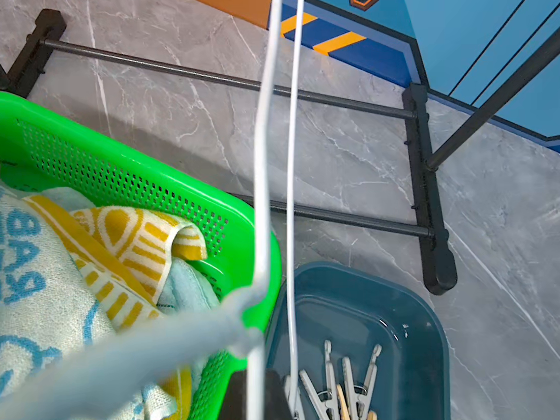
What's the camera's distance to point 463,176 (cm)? 52.4
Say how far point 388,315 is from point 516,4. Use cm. 40.4
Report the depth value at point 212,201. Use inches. 12.6
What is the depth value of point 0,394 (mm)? 192
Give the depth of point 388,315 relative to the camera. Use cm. 38.5
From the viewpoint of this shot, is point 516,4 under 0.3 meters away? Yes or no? no
